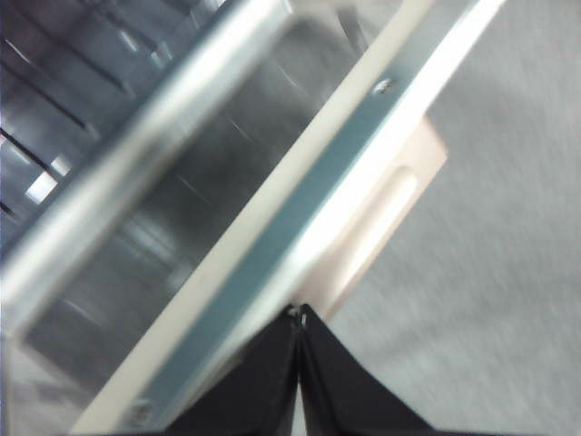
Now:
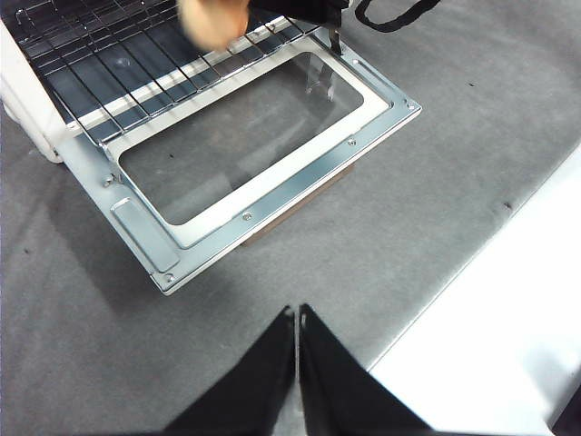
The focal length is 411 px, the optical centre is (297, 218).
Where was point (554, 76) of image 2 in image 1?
out of view
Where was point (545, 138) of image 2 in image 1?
out of view
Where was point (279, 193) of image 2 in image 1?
hidden
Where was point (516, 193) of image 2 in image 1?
out of view
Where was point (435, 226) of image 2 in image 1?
out of view
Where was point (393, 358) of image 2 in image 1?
out of view
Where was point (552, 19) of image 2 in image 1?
out of view
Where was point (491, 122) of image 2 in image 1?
out of view
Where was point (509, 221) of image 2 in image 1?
out of view
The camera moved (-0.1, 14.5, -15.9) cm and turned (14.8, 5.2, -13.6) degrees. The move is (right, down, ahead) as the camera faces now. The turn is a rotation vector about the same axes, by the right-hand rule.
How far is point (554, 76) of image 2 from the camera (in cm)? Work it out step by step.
Match in image 1: out of view, so can't triangulate
Estimated depth ≈ 49.9 cm
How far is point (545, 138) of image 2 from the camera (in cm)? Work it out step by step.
Match in image 1: out of view, so can't triangulate
Estimated depth ≈ 45.3 cm
